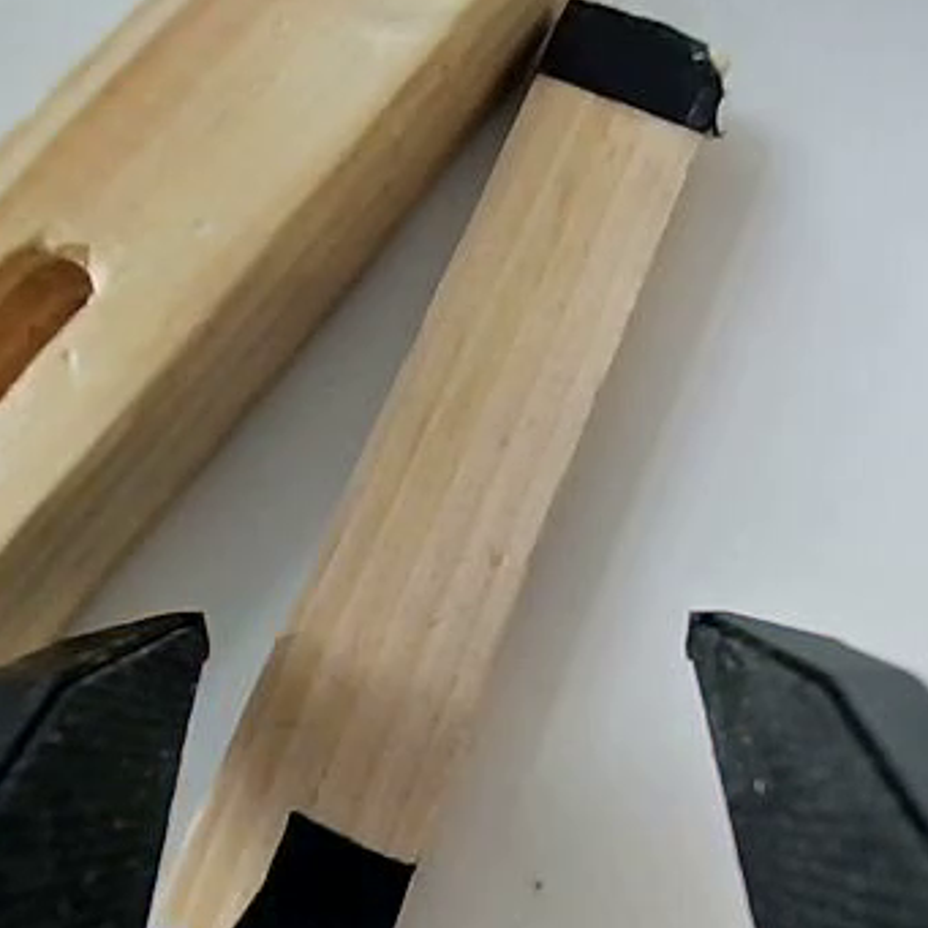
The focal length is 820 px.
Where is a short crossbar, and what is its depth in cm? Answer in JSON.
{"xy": [464, 409], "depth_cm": 10.8}
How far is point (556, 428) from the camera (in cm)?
10.9
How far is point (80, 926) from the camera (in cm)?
7.1
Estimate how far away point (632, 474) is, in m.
0.12
